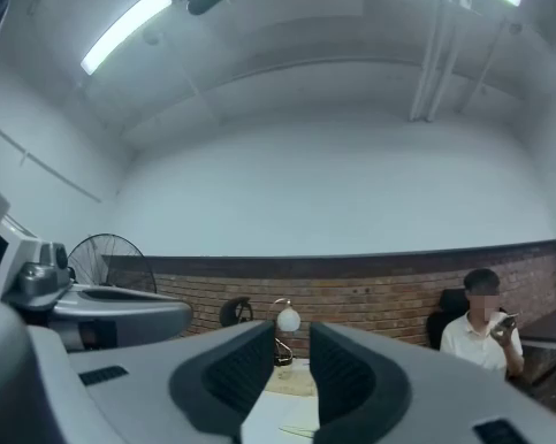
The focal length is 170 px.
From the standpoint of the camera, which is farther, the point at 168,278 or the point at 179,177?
the point at 179,177

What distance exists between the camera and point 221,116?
78.35 inches

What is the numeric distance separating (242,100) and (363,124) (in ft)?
4.436

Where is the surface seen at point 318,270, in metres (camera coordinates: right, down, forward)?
(0.284, 0.347, 1.174)

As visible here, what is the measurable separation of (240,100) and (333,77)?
1045 mm

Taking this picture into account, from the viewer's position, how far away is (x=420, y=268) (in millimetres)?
973

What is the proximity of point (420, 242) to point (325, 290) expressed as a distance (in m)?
0.739

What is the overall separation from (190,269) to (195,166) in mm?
1096

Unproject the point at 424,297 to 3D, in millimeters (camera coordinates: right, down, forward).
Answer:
(1004, 511, 888)

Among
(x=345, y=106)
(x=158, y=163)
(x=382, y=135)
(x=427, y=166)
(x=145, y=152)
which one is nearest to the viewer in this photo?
(x=427, y=166)

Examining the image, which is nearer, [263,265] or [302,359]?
[302,359]

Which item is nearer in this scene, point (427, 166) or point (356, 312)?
point (356, 312)

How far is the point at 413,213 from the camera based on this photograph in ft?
3.358

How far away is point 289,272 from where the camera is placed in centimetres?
122.4

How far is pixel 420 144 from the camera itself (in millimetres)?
1244

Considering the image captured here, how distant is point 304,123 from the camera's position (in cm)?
165.2

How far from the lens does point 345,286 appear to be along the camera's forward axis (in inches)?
42.41

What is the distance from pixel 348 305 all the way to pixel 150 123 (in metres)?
3.168

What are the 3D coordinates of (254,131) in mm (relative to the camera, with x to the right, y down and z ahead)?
(-259, -978, 1785)

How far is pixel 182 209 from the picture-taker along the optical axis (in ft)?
5.171

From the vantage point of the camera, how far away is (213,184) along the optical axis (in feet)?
5.239

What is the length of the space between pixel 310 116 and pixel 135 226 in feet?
7.436

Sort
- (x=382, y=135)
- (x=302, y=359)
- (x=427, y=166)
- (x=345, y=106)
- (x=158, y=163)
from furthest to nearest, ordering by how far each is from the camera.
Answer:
(x=158, y=163)
(x=345, y=106)
(x=382, y=135)
(x=427, y=166)
(x=302, y=359)
